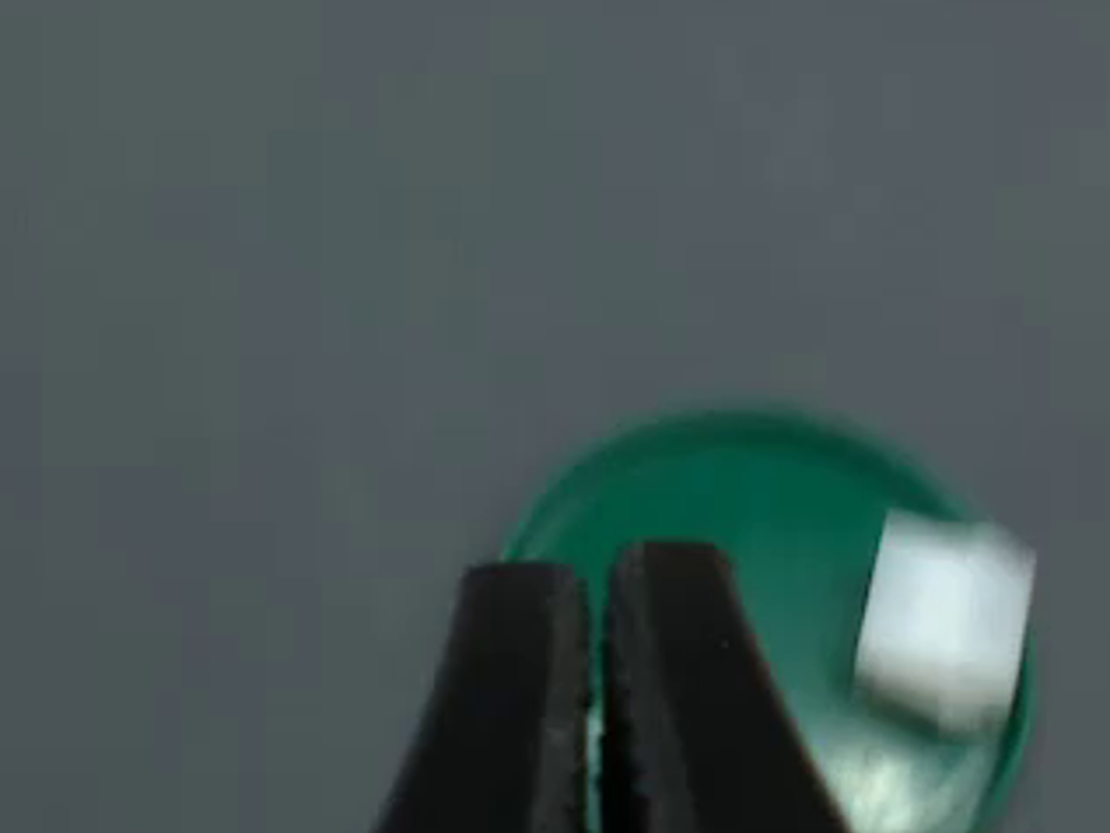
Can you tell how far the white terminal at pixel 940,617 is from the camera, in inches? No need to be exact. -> 13 in from the camera.
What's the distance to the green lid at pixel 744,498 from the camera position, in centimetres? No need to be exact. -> I'd estimate 35 cm.
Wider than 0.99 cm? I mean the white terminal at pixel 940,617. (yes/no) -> yes
